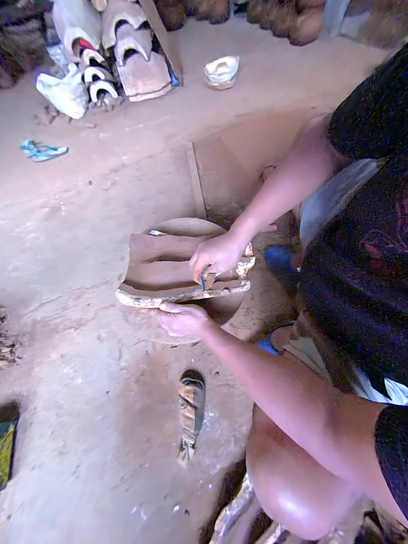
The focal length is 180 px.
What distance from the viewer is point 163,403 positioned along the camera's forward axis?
64.7 centimetres

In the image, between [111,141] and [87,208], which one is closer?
[87,208]

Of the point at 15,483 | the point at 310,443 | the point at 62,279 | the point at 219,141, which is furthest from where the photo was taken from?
the point at 219,141

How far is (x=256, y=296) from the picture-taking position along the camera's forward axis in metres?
0.78

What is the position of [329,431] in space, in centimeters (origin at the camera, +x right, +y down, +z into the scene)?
(16.7, 21.2, 24.2)

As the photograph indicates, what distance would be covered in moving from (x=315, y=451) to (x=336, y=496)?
62mm

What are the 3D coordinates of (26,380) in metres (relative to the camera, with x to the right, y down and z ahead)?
(-0.696, 0.426, 0.713)

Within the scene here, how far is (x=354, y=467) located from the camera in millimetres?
207

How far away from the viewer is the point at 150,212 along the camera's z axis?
1.10 meters

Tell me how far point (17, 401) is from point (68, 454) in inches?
11.48

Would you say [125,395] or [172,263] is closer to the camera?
[172,263]

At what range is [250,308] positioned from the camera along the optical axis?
0.76 meters

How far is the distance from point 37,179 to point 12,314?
0.99 metres

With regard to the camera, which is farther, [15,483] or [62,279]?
[62,279]

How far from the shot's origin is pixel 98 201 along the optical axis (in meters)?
1.16

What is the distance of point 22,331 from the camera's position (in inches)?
31.32

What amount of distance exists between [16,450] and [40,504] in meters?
0.18

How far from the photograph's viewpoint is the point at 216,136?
4.244ft

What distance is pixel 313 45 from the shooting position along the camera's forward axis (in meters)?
1.61

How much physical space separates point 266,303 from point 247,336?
15.9 cm

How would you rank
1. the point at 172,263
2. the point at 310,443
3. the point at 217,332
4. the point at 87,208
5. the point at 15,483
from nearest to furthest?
the point at 310,443
the point at 217,332
the point at 172,263
the point at 15,483
the point at 87,208

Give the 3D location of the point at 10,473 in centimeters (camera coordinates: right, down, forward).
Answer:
(-62.5, 65.0, 58.6)

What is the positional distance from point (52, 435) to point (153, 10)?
292.1 centimetres
